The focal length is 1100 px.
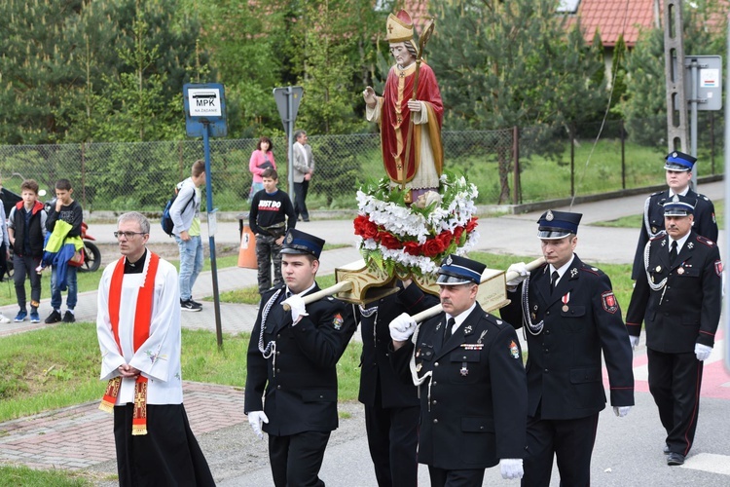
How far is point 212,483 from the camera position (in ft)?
24.2

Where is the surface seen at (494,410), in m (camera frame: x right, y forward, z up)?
(0.68, 5.73, -0.87)

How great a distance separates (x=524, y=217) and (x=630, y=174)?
5.87 metres

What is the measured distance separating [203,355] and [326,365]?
6016mm

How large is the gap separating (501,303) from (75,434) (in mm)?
4332

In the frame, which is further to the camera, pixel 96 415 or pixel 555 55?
pixel 555 55

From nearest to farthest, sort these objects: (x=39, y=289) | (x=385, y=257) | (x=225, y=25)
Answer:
(x=385, y=257) → (x=39, y=289) → (x=225, y=25)

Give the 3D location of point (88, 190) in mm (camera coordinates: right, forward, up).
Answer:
(-6972, 27688, 1336)

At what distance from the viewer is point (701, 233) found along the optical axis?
10039mm

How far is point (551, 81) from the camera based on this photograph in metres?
25.1

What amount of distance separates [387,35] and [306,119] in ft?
64.8

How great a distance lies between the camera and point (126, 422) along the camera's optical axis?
280 inches

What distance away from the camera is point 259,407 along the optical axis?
6.56 m

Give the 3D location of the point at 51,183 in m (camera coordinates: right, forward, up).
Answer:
(-7.92, 27.75, 1.51)

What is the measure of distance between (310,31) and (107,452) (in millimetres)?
22457

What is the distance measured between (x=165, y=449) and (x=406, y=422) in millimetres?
1564

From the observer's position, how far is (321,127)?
27.6m

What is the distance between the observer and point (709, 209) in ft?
32.9

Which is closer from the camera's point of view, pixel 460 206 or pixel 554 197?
pixel 460 206

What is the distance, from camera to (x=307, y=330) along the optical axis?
20.8 feet

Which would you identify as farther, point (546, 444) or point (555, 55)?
point (555, 55)

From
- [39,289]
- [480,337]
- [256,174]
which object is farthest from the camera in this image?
[256,174]

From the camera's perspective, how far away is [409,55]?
7531mm
